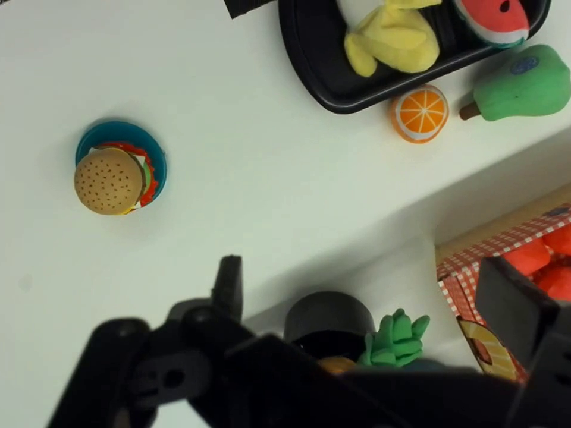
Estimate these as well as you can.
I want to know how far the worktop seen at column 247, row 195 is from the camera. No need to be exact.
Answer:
0.49 meters
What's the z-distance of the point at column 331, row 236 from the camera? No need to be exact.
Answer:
0.52 meters
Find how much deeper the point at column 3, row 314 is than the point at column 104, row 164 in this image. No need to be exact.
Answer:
0.11 meters
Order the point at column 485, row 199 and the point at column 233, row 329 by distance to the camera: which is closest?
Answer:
The point at column 233, row 329
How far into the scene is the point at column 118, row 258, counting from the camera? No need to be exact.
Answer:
0.51 meters
